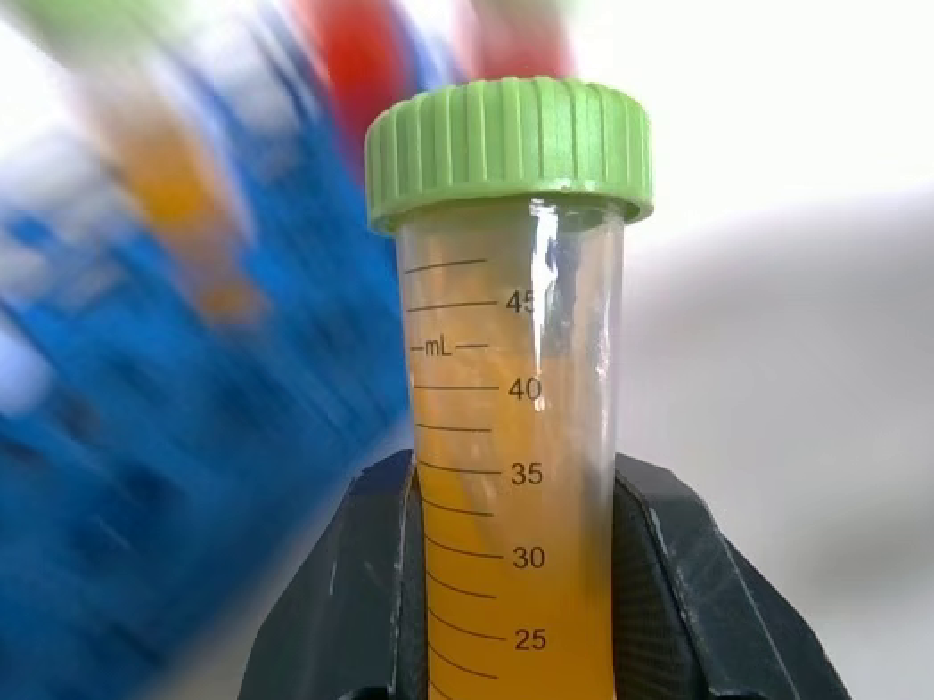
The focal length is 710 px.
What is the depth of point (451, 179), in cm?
7.3
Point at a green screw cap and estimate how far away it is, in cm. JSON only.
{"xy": [542, 134], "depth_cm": 7.2}
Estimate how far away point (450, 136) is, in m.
0.073
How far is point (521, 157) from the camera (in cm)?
7.2
